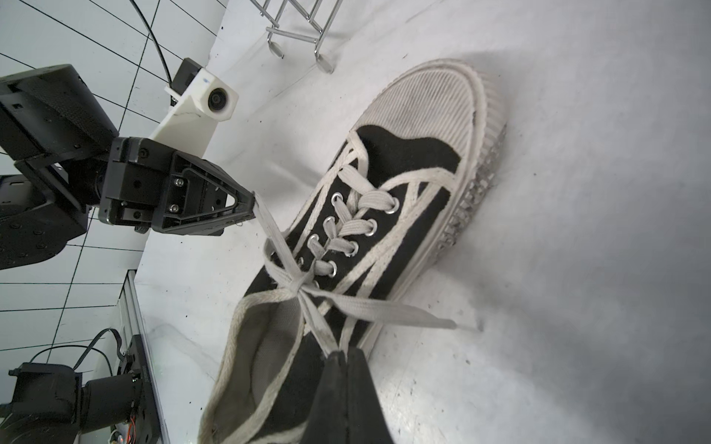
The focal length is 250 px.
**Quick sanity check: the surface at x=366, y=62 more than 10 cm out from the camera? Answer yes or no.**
Yes.

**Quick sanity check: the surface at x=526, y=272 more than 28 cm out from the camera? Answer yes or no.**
No.

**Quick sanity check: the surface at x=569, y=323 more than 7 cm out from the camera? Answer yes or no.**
Yes.

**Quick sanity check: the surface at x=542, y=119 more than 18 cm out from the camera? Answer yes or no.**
No.

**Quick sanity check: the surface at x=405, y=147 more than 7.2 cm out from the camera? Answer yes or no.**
Yes.

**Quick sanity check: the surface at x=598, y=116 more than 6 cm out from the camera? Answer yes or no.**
Yes.

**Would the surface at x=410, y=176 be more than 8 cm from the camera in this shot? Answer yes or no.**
Yes.

